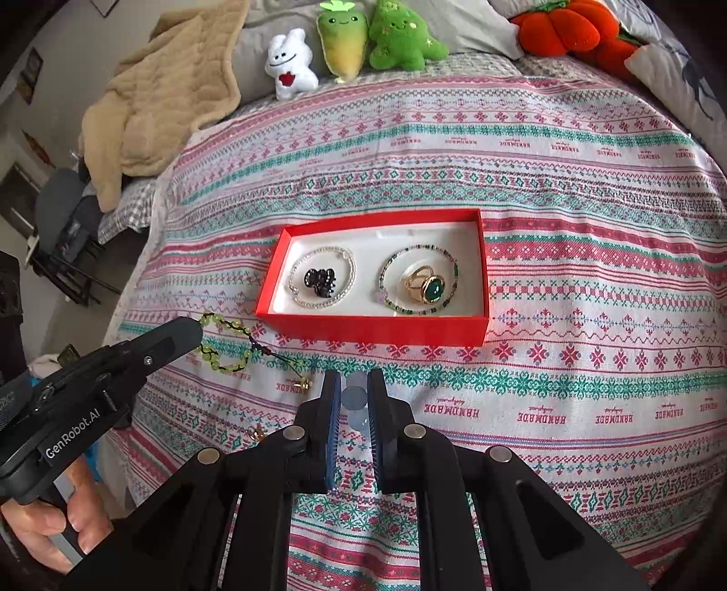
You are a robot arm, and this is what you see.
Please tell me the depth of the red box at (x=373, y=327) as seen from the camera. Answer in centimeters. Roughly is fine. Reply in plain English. The z-distance from the camera to the red box at (x=373, y=327) is 20 centimeters.
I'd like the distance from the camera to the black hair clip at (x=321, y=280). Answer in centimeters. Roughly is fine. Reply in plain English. The z-distance from the camera to the black hair clip at (x=321, y=280) is 22 centimeters.
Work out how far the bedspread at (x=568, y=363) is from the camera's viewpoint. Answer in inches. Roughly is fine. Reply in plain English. The bedspread at (x=568, y=363) has a depth from the camera of 7 inches.
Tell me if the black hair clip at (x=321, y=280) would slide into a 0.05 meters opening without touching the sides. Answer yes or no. yes
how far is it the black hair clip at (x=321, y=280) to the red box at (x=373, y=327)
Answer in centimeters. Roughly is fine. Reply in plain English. Measured point to point, the black hair clip at (x=321, y=280) and the red box at (x=373, y=327) are 6 centimeters apart.
